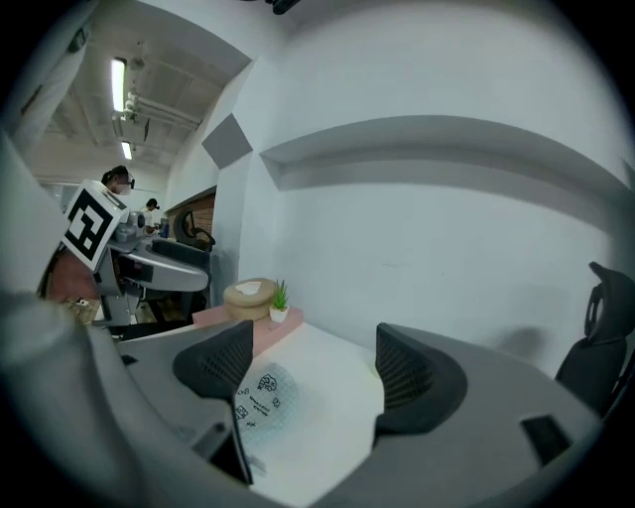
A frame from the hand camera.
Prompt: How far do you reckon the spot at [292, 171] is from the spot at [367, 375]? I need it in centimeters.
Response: about 85.5 cm

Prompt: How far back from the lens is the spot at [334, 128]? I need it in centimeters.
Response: about 40.6 cm

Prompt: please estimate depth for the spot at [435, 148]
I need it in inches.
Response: about 14.5 in

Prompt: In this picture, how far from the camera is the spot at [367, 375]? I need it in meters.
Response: about 0.320 m

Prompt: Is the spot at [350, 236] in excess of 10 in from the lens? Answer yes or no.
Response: yes

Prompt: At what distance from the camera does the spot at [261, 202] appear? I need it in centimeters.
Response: about 67.3 cm

